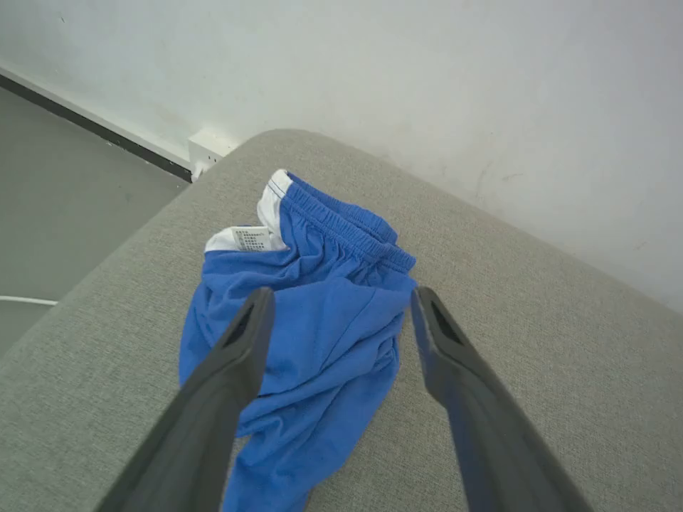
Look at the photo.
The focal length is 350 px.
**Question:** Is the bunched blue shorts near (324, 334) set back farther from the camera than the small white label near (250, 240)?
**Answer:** no

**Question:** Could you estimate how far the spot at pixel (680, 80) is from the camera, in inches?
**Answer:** about 13.9 in

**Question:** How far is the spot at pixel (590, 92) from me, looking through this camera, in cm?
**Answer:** about 40.1 cm

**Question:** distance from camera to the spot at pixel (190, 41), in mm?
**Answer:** about 584 mm

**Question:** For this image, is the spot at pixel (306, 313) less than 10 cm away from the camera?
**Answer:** no

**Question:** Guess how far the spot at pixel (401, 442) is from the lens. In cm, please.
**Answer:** about 24.5 cm

